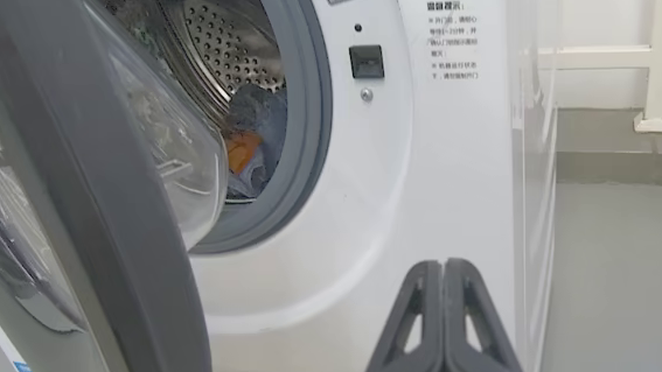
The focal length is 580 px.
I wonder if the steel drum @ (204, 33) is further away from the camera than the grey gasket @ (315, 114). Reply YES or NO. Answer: YES.
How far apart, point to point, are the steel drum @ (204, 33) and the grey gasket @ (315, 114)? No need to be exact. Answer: ~395 millimetres.
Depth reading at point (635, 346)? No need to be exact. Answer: ~686 millimetres.
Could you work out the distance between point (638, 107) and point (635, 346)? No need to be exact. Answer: ~610 millimetres.
